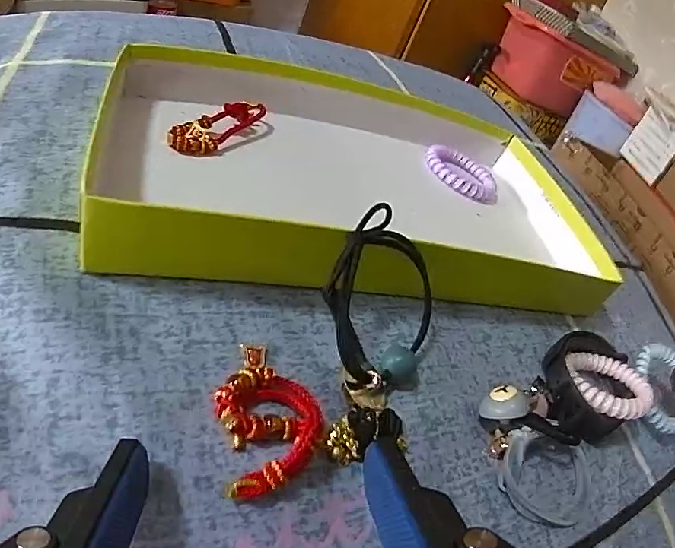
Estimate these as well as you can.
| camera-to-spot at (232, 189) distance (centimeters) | 20.6 |
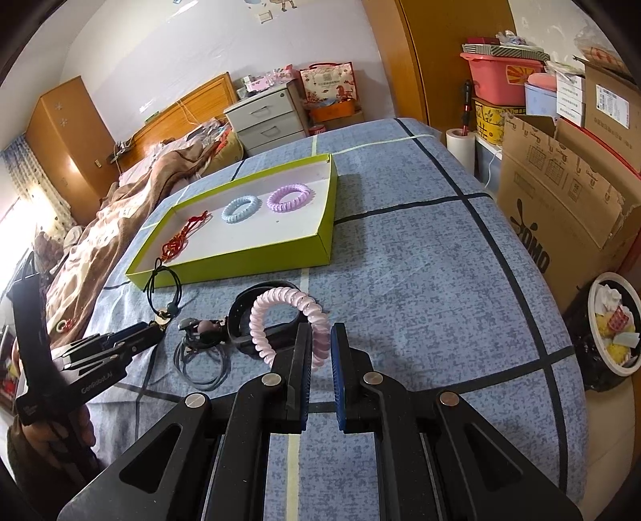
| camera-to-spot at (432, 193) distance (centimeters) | 21.6 |
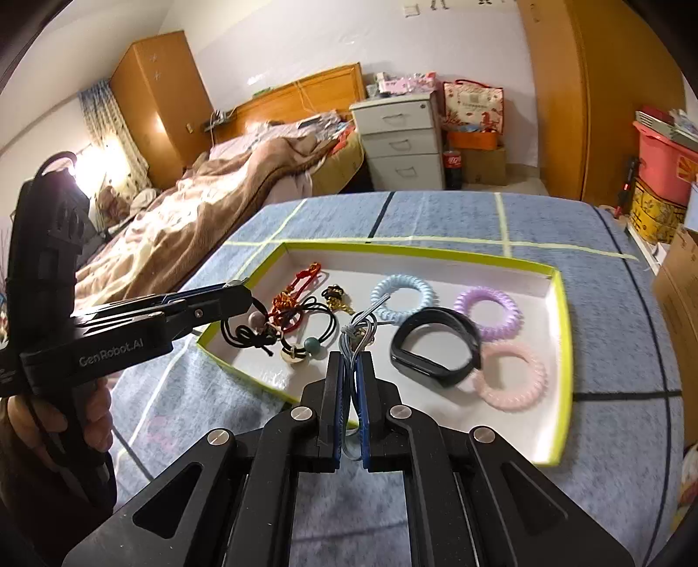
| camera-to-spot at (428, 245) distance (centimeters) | 27.3 |
